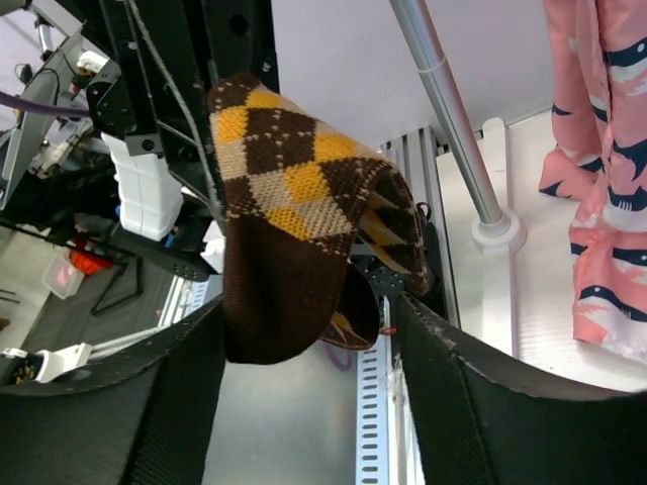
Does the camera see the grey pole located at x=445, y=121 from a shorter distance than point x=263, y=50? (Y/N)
N
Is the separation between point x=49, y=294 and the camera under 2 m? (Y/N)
N
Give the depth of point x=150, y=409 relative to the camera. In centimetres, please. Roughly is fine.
About 8 cm
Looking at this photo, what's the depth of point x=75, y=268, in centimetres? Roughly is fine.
About 312 cm
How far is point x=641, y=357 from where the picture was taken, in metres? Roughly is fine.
About 0.34 m
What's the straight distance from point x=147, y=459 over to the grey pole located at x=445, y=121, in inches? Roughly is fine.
About 13 in
